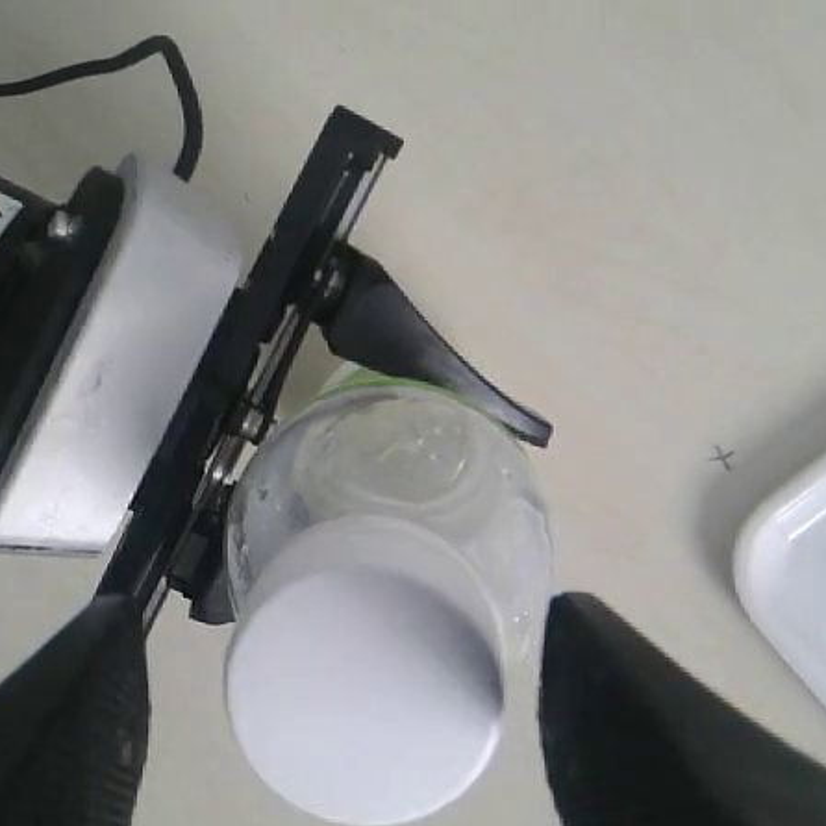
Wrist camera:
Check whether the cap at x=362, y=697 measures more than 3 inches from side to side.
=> no
